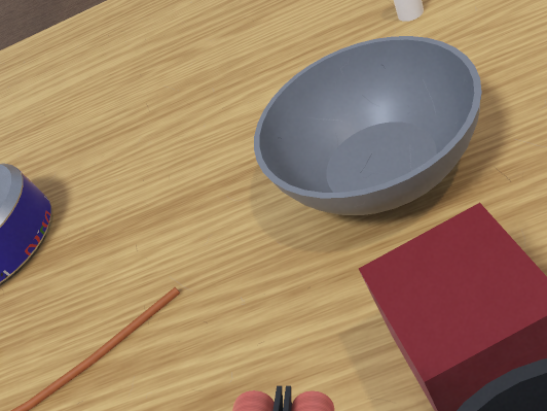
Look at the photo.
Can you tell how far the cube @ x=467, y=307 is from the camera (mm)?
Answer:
Around 170 millimeters.
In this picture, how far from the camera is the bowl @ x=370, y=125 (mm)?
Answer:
Close to 307 millimeters.
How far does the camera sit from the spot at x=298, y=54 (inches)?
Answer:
Roughly 15.3 inches.
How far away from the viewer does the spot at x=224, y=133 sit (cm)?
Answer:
It's roughly 36.2 centimeters from the lens.
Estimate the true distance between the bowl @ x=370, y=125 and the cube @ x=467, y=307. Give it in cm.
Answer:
Just about 15.6 centimeters.
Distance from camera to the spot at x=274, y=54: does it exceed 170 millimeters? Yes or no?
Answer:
Yes
